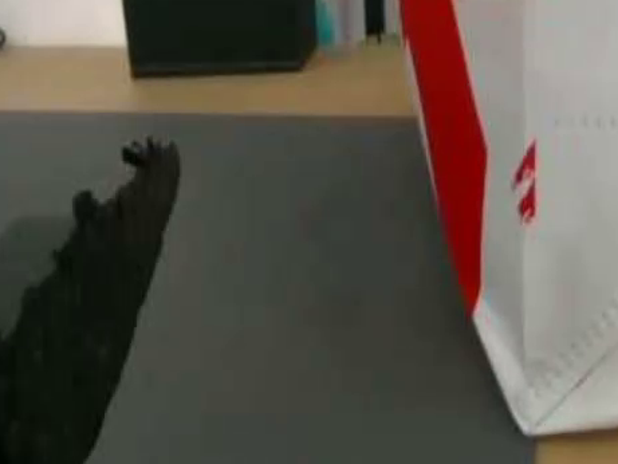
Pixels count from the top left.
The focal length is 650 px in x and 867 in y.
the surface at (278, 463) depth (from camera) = 11 inches
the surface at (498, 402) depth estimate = 11 inches
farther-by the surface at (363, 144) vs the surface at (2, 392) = 18 inches
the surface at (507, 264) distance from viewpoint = 10 inches
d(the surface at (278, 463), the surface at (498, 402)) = 4 inches
